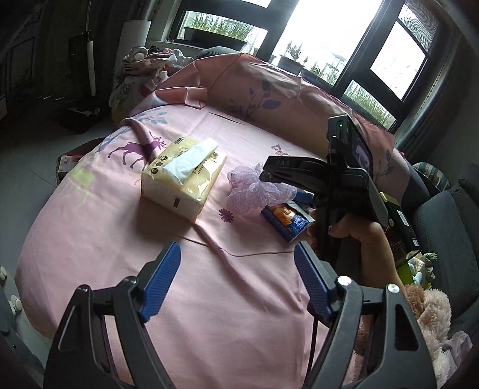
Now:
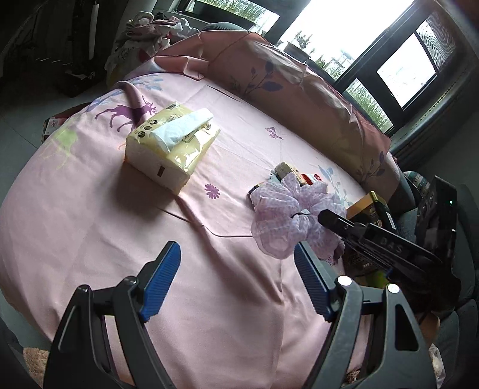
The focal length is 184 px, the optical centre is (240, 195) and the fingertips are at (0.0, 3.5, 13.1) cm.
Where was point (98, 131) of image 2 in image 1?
[113, 169]
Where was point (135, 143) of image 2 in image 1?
[149, 179]
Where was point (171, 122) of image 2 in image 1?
[180, 157]
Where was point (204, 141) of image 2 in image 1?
[213, 169]
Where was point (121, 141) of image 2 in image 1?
[136, 177]
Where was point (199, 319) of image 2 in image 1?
[223, 333]
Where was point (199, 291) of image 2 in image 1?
[222, 307]
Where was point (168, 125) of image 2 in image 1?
[178, 160]
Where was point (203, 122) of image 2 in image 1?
[209, 152]
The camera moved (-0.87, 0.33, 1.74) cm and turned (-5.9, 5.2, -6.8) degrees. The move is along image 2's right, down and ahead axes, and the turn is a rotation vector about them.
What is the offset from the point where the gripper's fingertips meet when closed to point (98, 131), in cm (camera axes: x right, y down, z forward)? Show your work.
In image 1: (113, 169)
Lens distortion: too large to triangulate
Depth: about 19.7 cm
Right of the camera: about -20.6 cm
Down from the camera: about -9.4 cm
Offset = (right, down, depth) - fingertips = (-20.6, -9.4, 19.7) - (0.0, 3.5, 13.1) = (-20.6, -12.9, 6.6) cm
Would the fingertips close on that exact spot? no
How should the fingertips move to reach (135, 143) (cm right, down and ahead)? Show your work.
In image 1: (149, 179)
Lens distortion: too large to triangulate
Depth: about 17.7 cm
Right of the camera: about -11.8 cm
Down from the camera: about -5.9 cm
Offset = (right, down, depth) - fingertips = (-11.8, -5.9, 17.7) - (0.0, 3.5, 13.1) = (-11.8, -9.4, 4.6) cm
Would the fingertips close on that exact spot? no
